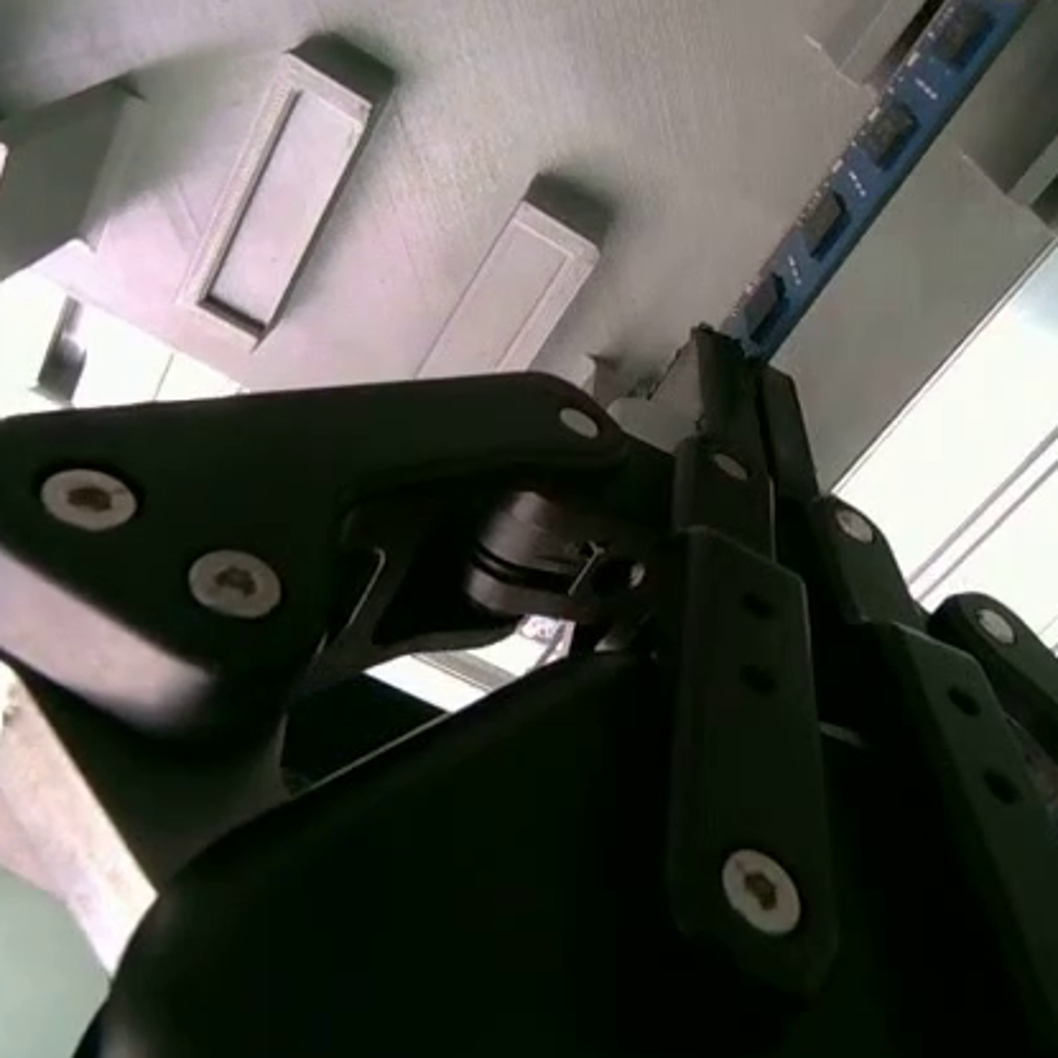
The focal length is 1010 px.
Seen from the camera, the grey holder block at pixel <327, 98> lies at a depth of 174 mm.
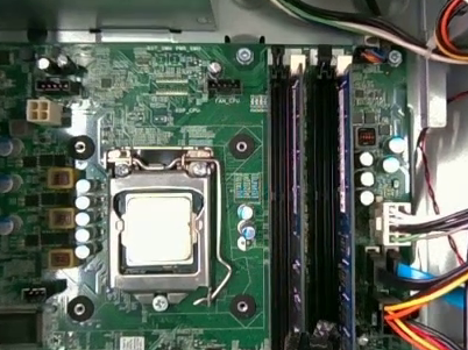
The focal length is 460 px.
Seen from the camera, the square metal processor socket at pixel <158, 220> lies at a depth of 209 mm.
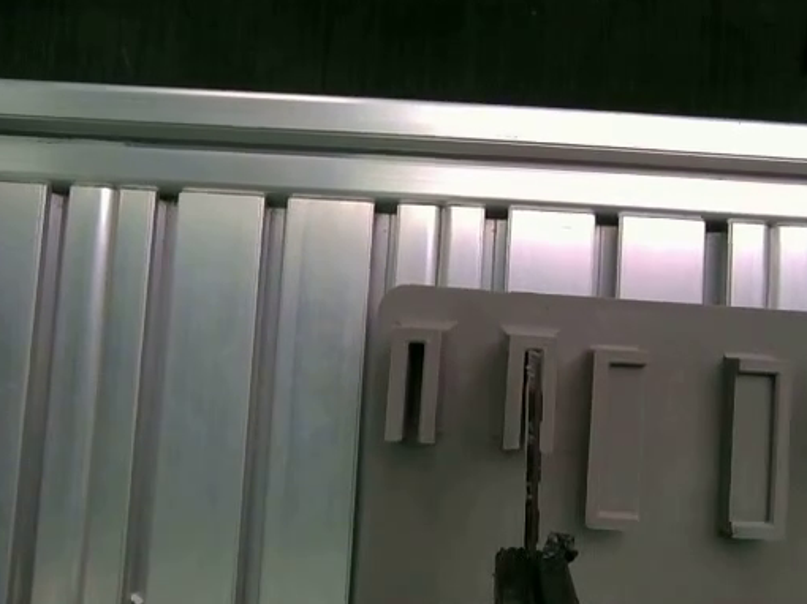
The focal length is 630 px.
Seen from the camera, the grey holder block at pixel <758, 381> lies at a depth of 205 mm.
